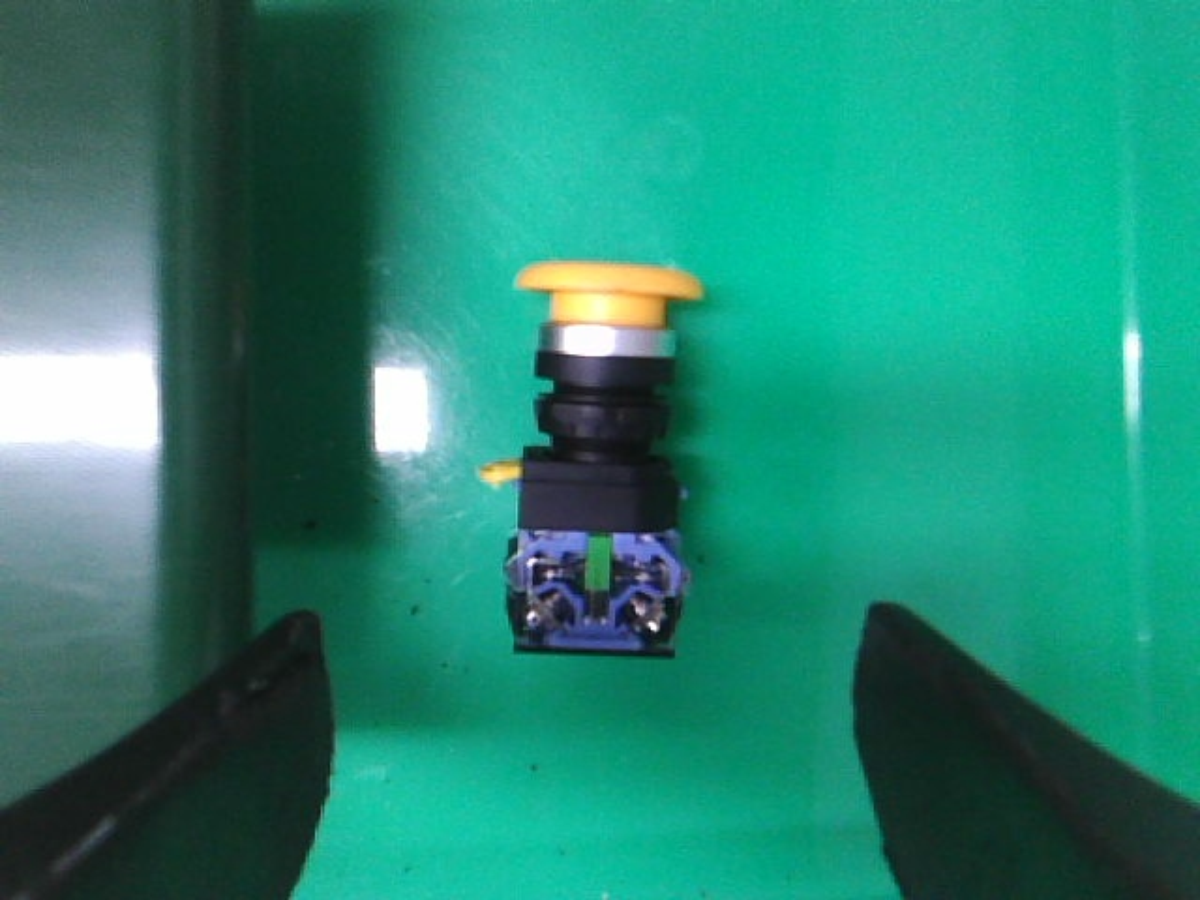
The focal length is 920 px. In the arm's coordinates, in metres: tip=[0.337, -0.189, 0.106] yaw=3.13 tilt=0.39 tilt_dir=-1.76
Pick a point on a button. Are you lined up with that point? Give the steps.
Button: at (597, 492)
Where the gripper would land: (589, 596)
Gap right in the picture ≈ 0.002 m
Gap up in the picture ≈ 0.021 m
Picture right, in the arm's axes = (cos(yaw), sin(yaw)) = (cos(3.13), sin(3.13)) = (-1.000, 0.012)
Picture up, in the arm's axes = (-sin(yaw), cos(yaw)) = (-0.012, -1.000)
Move = gap right × picture right + gap up × picture up = 0.002 × (-1.000, 0.012) + 0.021 × (-0.012, -1.000) = (-0.002, -0.021) m
Target = tip + move = (0.337, -0.189) + (-0.002, -0.021) = (0.335, -0.210) m
Length of the move = √((-0.002)² + (-0.021)²) = 0.021 m
Lined up (within 0.02 m)? 0.021 ≥ 0.02, so no
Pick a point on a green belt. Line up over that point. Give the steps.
Green belt: at (900, 282)
Where the gripper would land: (589, 596)
Gap right in the picture ≈ 0.079 m
Gap up in the picture ≈ 0.068 m
Picture right, in the arm's axes = (cos(yaw), sin(yaw)) = (cos(3.13), sin(3.13)) = (-1.000, 0.012)
Picture up, in the arm's axes = (-sin(yaw), cos(yaw)) = (-0.012, -1.000)
Move = gap right × picture right + gap up × picture up = 0.079 × (-1.000, 0.012) + 0.068 × (-0.012, -1.000) = (-0.080, -0.067) m
Target = tip + move = (0.337, -0.189) + (-0.080, -0.067) = (0.257, -0.256) m
Length of the move = √((-0.080)² + (-0.067)²) = 0.104 m
Lined up to begin with (within 0.02 m)? 0.104 ≥ 0.02, so no
